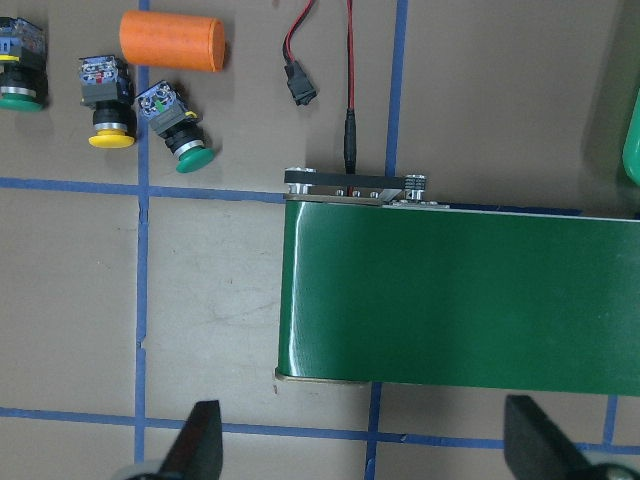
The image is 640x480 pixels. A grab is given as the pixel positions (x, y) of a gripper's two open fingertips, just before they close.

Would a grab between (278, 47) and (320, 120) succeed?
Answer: Yes

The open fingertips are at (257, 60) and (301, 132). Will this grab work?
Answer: No

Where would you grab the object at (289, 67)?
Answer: [[279, 95], [317, 73]]

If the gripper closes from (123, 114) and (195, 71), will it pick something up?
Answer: No

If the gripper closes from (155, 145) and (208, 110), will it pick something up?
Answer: Yes

